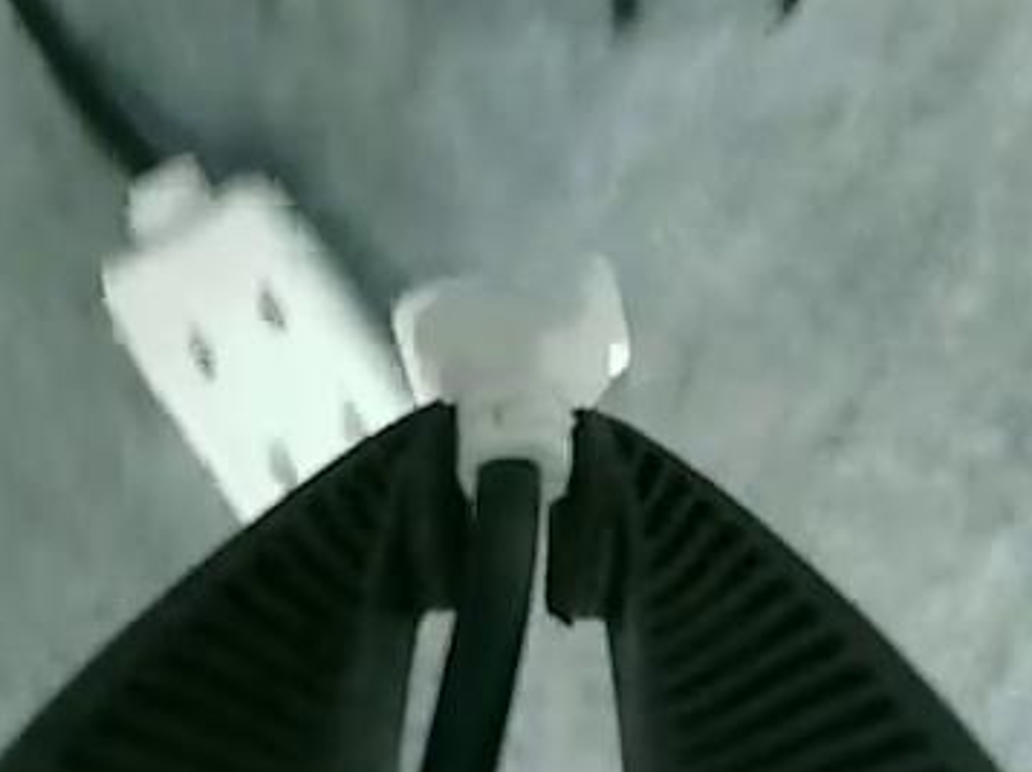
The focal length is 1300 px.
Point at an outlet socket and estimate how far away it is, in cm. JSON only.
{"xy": [244, 336], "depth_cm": 18.7}
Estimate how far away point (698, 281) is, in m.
0.215
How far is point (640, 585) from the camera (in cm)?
10.5
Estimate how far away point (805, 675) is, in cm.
9.3
